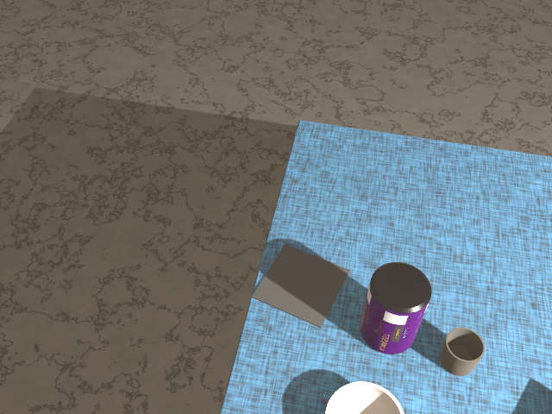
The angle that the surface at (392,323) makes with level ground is 90°.
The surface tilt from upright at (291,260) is 90°.
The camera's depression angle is 49°.
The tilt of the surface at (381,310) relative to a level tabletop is 89°.
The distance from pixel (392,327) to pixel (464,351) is 12.6 cm.
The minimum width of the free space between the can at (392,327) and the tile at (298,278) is 4.5 cm.
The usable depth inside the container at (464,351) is 3.9 cm.
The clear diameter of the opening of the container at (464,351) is 4.4 cm.
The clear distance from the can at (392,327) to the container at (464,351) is 3.5 cm.
